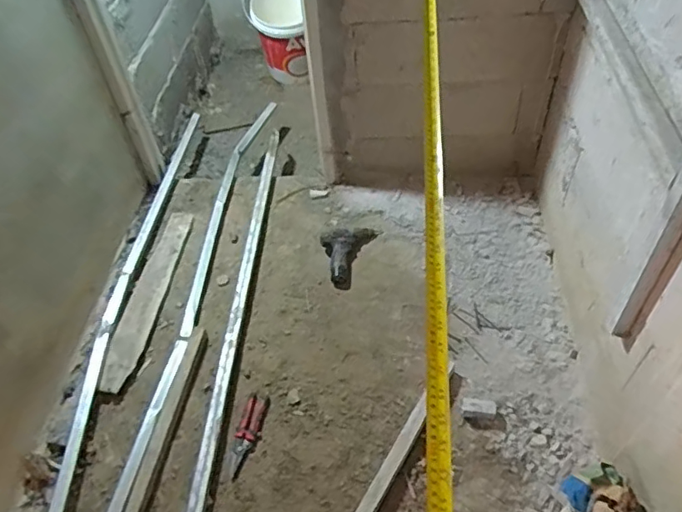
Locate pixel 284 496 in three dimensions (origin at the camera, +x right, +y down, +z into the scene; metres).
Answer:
(-0.136, 0.583, 1.332)

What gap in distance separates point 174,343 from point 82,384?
26.6 cm

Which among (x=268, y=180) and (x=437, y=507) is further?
(x=268, y=180)

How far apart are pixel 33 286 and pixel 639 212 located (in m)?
1.48

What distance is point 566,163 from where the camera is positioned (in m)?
1.61

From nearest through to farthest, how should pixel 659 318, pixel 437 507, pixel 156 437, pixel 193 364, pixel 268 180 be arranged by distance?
pixel 437 507, pixel 659 318, pixel 156 437, pixel 193 364, pixel 268 180

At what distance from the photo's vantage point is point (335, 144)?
1.96 m

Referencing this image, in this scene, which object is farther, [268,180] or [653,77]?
[268,180]

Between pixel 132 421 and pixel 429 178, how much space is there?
117.8 centimetres

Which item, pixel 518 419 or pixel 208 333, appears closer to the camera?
pixel 518 419

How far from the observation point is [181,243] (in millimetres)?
1912

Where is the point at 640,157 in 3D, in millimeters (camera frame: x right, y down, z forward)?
(604, -199, 1107)

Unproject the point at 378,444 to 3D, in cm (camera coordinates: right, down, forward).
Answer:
(9.7, 47.8, 139.8)

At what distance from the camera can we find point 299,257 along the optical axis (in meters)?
1.85

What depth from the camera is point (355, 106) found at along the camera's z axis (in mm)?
1817

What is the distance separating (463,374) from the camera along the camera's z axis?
1.49m

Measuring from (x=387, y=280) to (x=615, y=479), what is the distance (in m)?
0.88

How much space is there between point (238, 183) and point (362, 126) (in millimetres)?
537

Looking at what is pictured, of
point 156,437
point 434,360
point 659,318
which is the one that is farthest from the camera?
point 156,437

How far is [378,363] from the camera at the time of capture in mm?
1539

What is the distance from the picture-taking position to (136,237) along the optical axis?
1.91 metres

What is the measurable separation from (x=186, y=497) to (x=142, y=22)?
5.435ft

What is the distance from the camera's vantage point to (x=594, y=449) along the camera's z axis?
1327 millimetres
